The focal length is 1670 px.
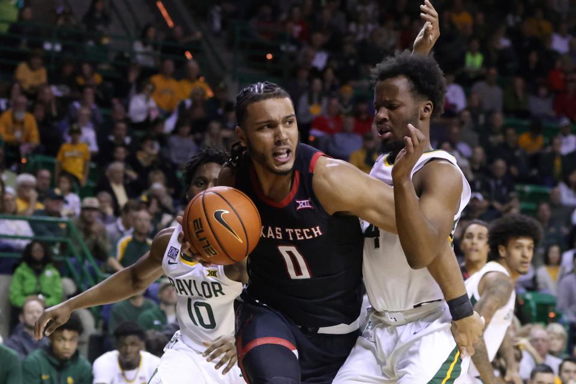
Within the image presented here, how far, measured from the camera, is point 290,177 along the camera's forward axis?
767cm

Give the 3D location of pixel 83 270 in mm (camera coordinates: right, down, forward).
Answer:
(-2139, 826, 17533)

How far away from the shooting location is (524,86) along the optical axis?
30.3 meters

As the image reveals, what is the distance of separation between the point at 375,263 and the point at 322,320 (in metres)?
0.37

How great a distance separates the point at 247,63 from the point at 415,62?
848 inches

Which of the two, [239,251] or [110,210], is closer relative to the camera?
[239,251]

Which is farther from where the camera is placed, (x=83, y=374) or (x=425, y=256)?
(x=83, y=374)

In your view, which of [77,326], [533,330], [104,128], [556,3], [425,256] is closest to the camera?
[425,256]

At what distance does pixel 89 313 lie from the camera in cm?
1716

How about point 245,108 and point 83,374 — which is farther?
point 83,374

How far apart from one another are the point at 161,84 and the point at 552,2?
12.2 meters

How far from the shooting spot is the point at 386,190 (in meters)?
7.44

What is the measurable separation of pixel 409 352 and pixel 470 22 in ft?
83.5

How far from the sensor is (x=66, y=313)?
9.67 m

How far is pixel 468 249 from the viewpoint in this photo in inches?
504

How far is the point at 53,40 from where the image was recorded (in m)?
25.0

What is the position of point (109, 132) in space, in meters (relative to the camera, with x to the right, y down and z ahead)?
(-2.44, -0.81, 22.91)

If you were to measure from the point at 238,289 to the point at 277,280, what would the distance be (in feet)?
7.59

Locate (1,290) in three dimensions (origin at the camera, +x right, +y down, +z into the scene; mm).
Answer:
(-2921, 1000, 17069)

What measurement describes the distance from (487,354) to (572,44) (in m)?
22.9

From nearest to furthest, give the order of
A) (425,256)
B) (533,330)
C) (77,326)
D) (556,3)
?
(425,256) → (77,326) → (533,330) → (556,3)

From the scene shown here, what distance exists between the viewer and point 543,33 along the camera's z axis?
33.2 metres

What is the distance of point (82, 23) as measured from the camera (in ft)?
89.2
